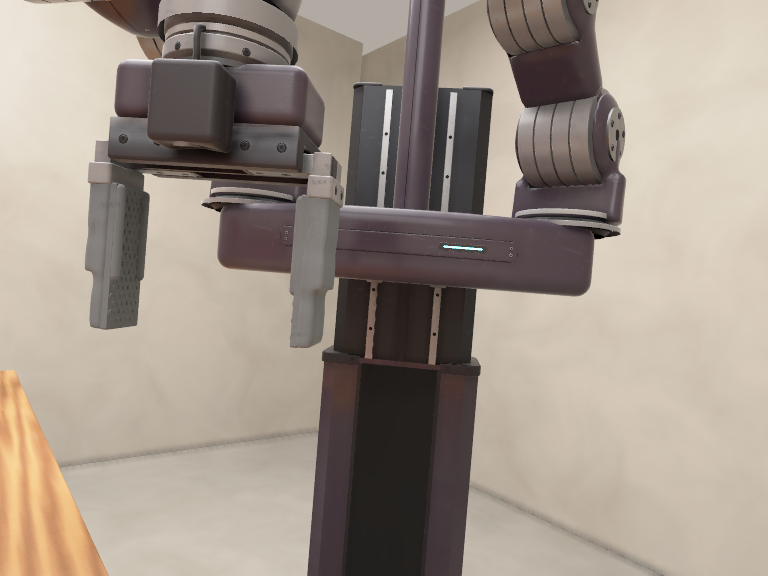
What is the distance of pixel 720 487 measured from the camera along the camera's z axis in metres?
1.846

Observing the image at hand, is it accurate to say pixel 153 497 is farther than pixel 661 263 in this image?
Yes

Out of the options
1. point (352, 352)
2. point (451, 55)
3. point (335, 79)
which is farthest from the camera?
point (335, 79)

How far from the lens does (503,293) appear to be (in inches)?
103.28

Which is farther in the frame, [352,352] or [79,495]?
[79,495]

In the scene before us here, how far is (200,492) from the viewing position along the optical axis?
237.3 cm

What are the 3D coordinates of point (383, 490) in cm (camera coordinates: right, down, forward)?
(-0.1, 31.2, 80.5)

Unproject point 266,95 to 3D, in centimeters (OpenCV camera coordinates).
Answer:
(-5.5, -9.0, 24.4)

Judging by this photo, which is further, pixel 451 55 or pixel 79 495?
pixel 451 55

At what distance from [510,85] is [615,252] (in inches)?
41.48

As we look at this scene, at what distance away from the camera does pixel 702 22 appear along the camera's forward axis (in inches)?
77.82

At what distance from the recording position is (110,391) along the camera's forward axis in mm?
2647

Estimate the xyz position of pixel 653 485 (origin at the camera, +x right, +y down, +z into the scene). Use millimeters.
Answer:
(1042, 764, 2020)

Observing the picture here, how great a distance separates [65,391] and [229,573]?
53.24 inches

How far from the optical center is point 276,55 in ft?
0.842

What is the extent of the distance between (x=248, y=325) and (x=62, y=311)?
37.60 inches

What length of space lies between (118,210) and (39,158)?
2639 millimetres

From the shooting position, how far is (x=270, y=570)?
1.797 metres

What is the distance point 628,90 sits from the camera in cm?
218.4

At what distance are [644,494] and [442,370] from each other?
5.584ft

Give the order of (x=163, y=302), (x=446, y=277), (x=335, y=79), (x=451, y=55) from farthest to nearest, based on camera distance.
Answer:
(x=335, y=79)
(x=451, y=55)
(x=163, y=302)
(x=446, y=277)

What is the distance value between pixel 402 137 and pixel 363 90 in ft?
0.416

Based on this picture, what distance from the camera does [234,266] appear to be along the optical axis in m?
0.607
